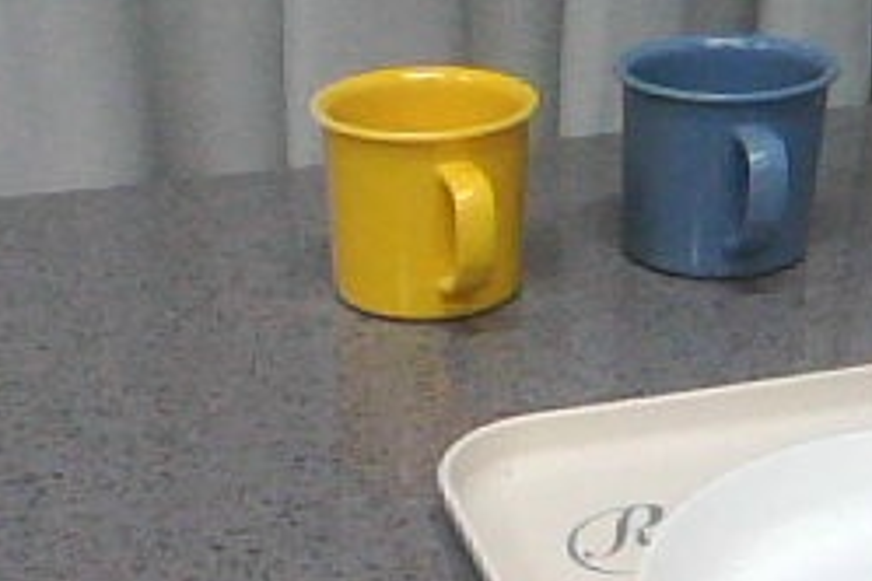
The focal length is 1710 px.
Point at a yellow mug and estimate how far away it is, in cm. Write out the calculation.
Pixel: (425, 145)
Edge pixels: (330, 194), (523, 194)
Apparent size = 523 − 330 = 193 px
Real size ≈ 6.6 cm
Distance = focal length × real size / apparent size = 1710 × 6.6 / 193 = 58.5 cm
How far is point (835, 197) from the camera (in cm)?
68.3
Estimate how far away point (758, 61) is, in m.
0.628
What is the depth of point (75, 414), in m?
0.537
